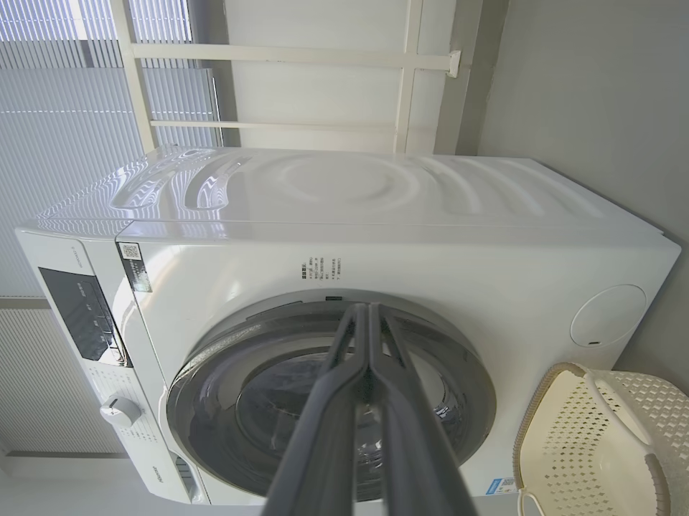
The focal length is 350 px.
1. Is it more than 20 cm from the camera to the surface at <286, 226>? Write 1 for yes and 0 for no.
1
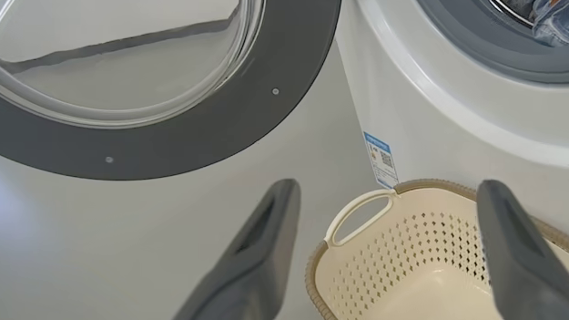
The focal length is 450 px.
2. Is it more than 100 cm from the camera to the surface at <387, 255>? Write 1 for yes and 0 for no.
0
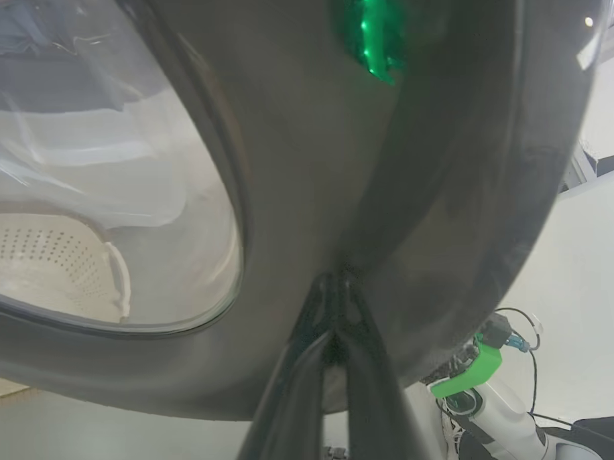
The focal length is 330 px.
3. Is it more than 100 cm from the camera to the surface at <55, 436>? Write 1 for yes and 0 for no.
0
